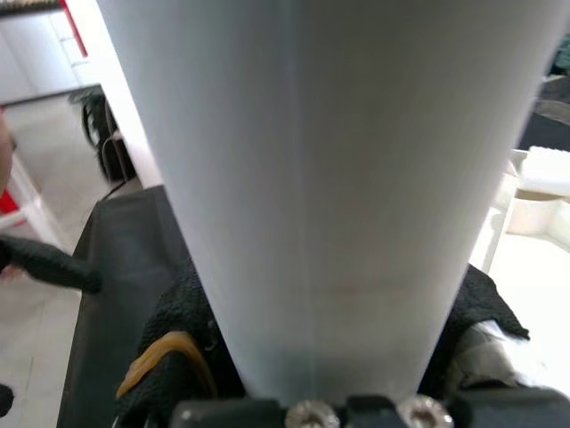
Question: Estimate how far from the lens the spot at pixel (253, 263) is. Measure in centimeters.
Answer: About 5.5 cm.

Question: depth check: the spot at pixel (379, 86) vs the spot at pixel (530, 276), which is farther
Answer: The spot at pixel (530, 276) is the more distant one.

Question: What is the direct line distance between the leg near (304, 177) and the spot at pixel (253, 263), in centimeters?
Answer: Roughly 1.7 cm in a straight line.

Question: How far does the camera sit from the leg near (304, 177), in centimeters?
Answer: Roughly 4.5 cm from the viewpoint.

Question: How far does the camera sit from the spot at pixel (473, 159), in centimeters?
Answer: Maybe 4.7 cm.

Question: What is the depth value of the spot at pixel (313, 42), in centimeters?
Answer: Roughly 3.6 cm from the viewpoint.

